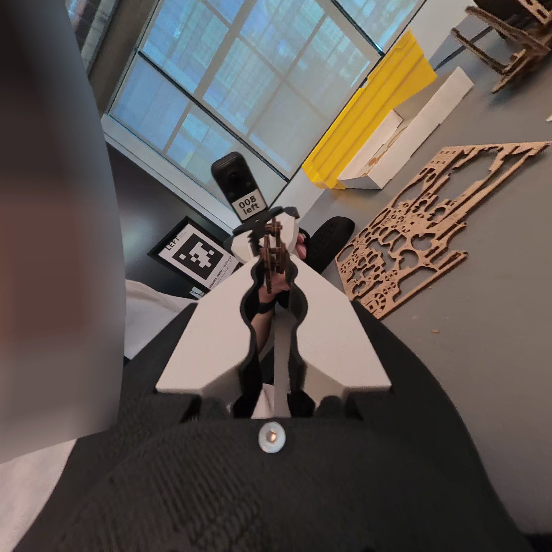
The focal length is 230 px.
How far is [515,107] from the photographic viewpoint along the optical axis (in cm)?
21.5

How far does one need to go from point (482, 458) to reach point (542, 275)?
0.094 meters

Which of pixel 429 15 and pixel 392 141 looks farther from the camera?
pixel 429 15

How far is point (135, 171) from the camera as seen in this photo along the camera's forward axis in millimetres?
1407

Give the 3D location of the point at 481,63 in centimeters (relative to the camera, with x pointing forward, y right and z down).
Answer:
(33.5, 29.8, -30.7)

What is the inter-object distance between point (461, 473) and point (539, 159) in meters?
0.221

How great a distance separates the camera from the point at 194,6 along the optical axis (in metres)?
2.338

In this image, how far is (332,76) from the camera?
252.9 centimetres

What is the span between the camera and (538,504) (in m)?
0.080

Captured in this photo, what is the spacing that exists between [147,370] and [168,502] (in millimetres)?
35

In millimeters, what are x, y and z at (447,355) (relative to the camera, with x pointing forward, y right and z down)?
(134, 99, 46)

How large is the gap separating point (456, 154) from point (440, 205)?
0.075m

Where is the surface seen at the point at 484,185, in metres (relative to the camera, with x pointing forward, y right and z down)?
(0.189, 0.170, -0.074)

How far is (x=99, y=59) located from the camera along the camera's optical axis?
228.0 cm

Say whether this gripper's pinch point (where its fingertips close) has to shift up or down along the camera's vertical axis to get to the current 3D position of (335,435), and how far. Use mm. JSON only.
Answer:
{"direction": "down", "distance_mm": 48}

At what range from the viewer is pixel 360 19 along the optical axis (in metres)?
2.360

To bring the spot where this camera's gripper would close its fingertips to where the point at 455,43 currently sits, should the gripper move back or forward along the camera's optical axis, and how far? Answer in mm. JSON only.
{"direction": "forward", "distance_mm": 347}

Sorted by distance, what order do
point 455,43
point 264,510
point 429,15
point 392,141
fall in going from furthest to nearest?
1. point 429,15
2. point 455,43
3. point 392,141
4. point 264,510

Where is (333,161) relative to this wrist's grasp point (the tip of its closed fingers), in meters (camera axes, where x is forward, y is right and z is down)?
(0.353, 0.127, -0.238)

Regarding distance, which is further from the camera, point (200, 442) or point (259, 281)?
point (259, 281)

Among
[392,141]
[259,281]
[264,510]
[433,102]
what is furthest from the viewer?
[392,141]

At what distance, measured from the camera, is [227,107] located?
8.681ft

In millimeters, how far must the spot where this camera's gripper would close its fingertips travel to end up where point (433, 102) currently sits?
352

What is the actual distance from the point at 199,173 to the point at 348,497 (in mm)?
3291

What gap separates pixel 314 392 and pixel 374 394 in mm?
17

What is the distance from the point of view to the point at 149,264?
1.537 metres
